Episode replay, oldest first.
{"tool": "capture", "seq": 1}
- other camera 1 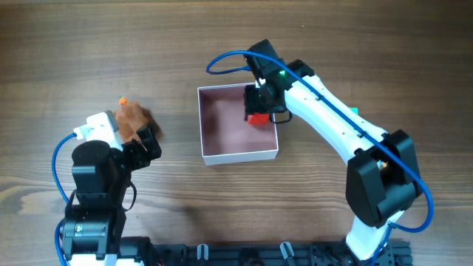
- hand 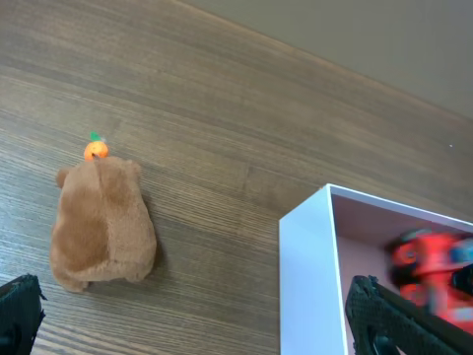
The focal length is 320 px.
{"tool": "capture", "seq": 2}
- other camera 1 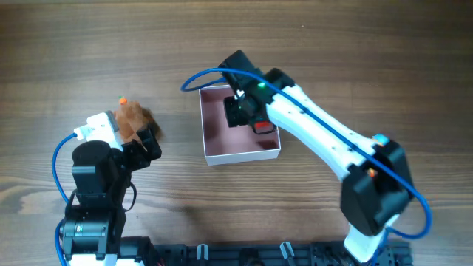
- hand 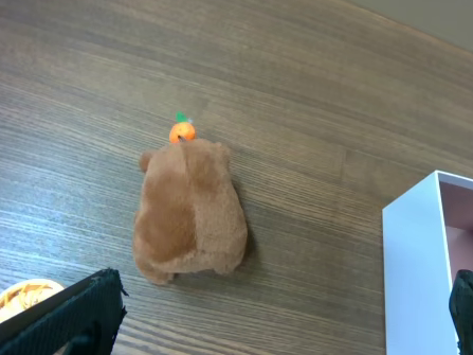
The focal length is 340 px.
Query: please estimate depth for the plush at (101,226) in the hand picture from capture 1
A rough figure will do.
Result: Approximately 22cm
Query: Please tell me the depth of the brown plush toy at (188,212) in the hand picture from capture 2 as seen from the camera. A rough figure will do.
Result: Approximately 22cm
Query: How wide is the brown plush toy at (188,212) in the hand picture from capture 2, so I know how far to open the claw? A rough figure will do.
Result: Approximately 7cm
